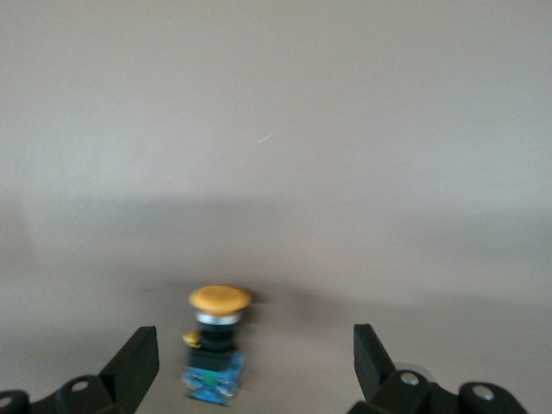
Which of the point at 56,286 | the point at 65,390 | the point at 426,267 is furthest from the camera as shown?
the point at 56,286

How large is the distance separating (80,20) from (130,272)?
21.6 cm

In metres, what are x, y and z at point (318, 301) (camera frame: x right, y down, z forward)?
(0.032, 0.073, 0.260)

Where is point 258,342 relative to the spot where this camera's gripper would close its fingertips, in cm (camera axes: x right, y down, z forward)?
(-0.5, 4.9, 10.5)

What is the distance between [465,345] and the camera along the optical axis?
245 millimetres

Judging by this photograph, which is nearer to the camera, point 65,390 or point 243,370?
point 65,390

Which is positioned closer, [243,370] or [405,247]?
[405,247]

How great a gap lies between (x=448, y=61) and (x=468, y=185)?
9.1 centimetres

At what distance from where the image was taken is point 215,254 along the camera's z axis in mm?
270

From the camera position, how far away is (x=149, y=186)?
0.276 meters

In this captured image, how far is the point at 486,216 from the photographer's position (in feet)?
0.786

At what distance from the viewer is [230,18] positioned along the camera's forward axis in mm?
259

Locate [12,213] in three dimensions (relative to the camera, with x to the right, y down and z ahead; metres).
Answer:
(-0.237, 0.005, 0.296)

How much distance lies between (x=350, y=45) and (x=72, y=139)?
24.1 centimetres

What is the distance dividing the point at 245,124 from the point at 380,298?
0.558 feet

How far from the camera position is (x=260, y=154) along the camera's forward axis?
0.261 metres

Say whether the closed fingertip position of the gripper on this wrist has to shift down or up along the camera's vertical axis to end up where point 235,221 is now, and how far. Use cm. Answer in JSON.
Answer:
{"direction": "up", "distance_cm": 5.0}

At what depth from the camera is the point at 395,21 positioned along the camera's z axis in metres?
0.243

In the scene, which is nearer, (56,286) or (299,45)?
(299,45)

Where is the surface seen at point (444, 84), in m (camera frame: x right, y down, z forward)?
(0.121, -0.090, 0.240)

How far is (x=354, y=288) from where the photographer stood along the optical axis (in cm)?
25.6

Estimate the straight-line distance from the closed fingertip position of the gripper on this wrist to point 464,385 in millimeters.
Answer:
93

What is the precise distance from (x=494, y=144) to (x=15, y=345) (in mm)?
433

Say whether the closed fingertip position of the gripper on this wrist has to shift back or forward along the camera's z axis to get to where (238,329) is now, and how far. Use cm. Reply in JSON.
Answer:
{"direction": "forward", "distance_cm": 10.6}

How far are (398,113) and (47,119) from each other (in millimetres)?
292

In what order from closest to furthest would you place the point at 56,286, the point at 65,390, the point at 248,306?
the point at 65,390 < the point at 248,306 < the point at 56,286

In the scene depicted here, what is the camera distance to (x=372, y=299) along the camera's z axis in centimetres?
25.4
